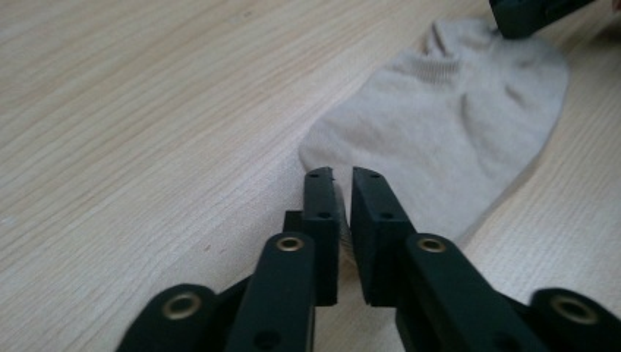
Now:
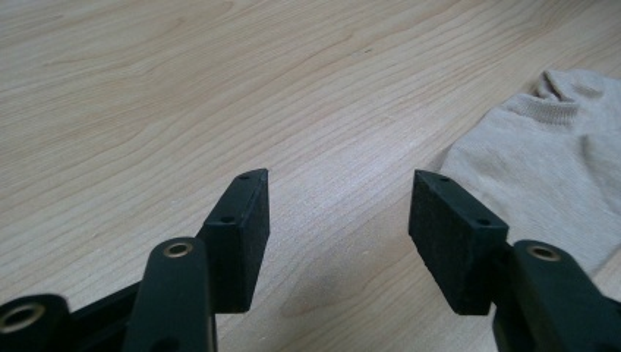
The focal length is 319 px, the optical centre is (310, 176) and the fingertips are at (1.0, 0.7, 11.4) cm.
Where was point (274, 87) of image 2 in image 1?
[135, 68]
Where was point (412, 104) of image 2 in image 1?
[291, 74]
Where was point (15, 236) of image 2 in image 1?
out of view
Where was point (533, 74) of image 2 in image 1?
[427, 26]
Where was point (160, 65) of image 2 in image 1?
out of view
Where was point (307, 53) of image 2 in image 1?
[177, 23]
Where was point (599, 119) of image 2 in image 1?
[483, 73]
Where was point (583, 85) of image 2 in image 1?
[471, 36]
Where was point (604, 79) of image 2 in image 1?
[493, 28]
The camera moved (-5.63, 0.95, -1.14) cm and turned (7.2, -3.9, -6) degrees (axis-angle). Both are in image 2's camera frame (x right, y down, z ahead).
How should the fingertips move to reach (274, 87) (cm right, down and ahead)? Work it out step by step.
Match in image 1: (135, 68)
Lens distortion: small
Corrected for the turn = (135, 68) rotated by (-7.2, 3.9, 6) degrees = (177, 99)
Parallax in x = 177 - 274 = -97 px
Pixels from centre = 177 - 310 = -133 px
Depth = (focal length * move right - pixels from centre * move ahead) / parallax = (319 * (-5.63) - (-133) * (-1.14)) / (-97) = (-1795.97 - 151.62) / (-97) = -1947.59 / (-97) = 20.1 cm
Right of the camera = (x - centre x) * depth / focal length = (274 - 310) * 20.1 / 319 = -2.3 cm
Down from the camera = (y - centre y) * depth / focal length = (87 - 176) * 20.1 / 319 = -5.6 cm
From the fingertips = (right, down, depth) - fingertips = (-2.3, -5.6, 20.1) - (1.0, 0.7, 11.4) = (-3.3, -6.3, 8.7) cm
Between the fingers? no
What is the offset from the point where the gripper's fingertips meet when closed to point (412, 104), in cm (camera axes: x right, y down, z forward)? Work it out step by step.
Match in image 1: (291, 74)
Lens distortion: small
Corrected for the turn = (291, 74) rotated by (-7.2, 3.9, 6) degrees = (321, 116)
Parallax in x = 321 - 412 = -91 px
Pixels from centre = 321 - 310 = 11 px
Depth = (focal length * move right - pixels from centre * move ahead) / parallax = (319 * (-5.63) - 11 * (-1.14)) / (-91) = (-1795.97 - (-12.54)) / (-91) = -1783.43 / (-91) = 19.6 cm
Right of the camera = (x - centre x) * depth / focal length = (412 - 310) * 19.6 / 319 = 6.3 cm
Down from the camera = (y - centre y) * depth / focal length = (104 - 176) * 19.6 / 319 = -4.4 cm
From the fingertips = (right, down, depth) - fingertips = (6.3, -4.4, 19.6) - (1.0, 0.7, 11.4) = (5.3, -5.1, 8.2) cm
Between the fingers? no
